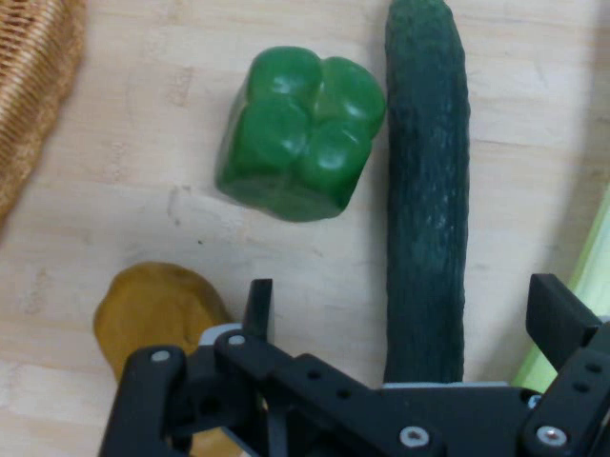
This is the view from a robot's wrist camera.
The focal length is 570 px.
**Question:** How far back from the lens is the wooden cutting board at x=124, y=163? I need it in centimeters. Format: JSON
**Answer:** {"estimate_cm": 31.2}

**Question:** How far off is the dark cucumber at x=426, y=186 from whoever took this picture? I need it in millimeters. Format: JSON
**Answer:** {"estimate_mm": 262}

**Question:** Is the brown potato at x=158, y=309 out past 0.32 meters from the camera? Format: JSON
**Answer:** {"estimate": false}

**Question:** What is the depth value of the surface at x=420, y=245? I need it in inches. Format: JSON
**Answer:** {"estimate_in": 10.2}

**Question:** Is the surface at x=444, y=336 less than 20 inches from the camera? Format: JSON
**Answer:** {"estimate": true}

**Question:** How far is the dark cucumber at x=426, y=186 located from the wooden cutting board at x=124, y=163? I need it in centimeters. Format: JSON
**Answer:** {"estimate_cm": 16.1}

